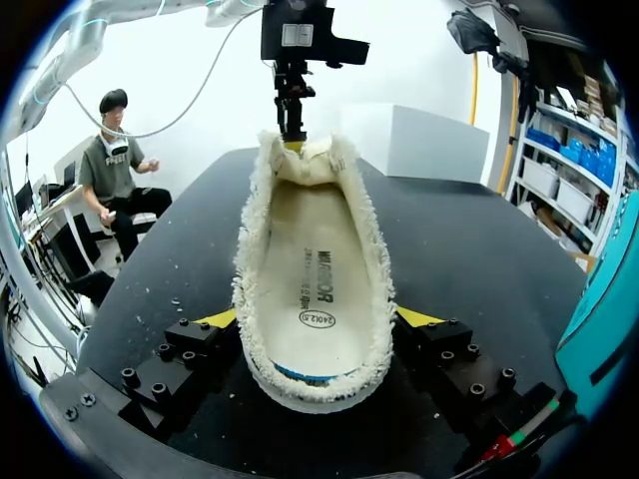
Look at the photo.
Where along the depth axis is the spot at pixel (448, 314), counting from the camera? Reply in plain English. Answer: By my estimate, the spot at pixel (448, 314) is 12.7 cm from the camera.
From this vantage point, how far off is the spot at pixel (269, 378)? Reply in plain English. Answer: Seen from the camera, the spot at pixel (269, 378) lies at a depth of 6.4 cm.
What depth does the camera see the spot at pixel (176, 95) at? Reply in plain English. Answer: Seen from the camera, the spot at pixel (176, 95) lies at a depth of 100.5 cm.
Camera distance of the spot at pixel (475, 327)? Reply in plain English. Answer: From the lens, the spot at pixel (475, 327) is about 11.3 cm away.
Please compute the straight-line distance between the spot at pixel (358, 347) and the spot at pixel (176, 95). Reply in plain English. Answer: Taking depth into account, the spot at pixel (358, 347) and the spot at pixel (176, 95) are 177.7 cm apart.
distance from the spot at pixel (365, 321) to the spot at pixel (475, 327)? Reply in plain English. Answer: Measured point to point, the spot at pixel (365, 321) and the spot at pixel (475, 327) are 9.9 cm apart.
